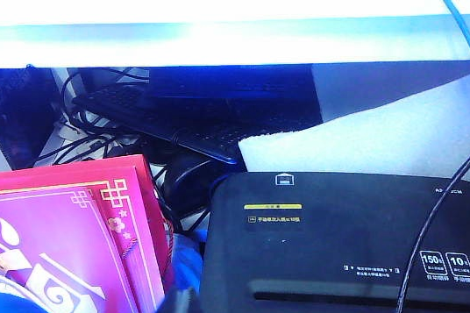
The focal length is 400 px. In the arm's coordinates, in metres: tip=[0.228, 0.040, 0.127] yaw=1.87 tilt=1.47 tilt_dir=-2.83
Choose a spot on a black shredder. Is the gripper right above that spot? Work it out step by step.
Black shredder: pixel (355, 263)
Spot straight below the gripper: below the picture
Error right in the picture ≈ 0.128 m
Error up in the picture ≈ 0.201 m
Picture right, in the arm's axes = (cos(yaw), sin(yaw)) = (cos(1.87), sin(1.87)) = (-0.295, 0.956)
Picture up, in the arm's axes = (-sin(yaw), cos(yaw)) = (-0.956, -0.295)
Move = error right * picture right + error up * picture up = 0.128 * (-0.295, 0.956) + 0.201 * (-0.956, -0.295) = (-0.230, 0.063) m
New position = tip + move = (0.228, 0.040) + (-0.230, 0.063) = (-0.002, 0.103) m
Distance to move = sqrt((-0.230)^2 + 0.063^2) = 0.238 m
Lined up (within 0.02 m)? 0.238 >= 0.02, so no
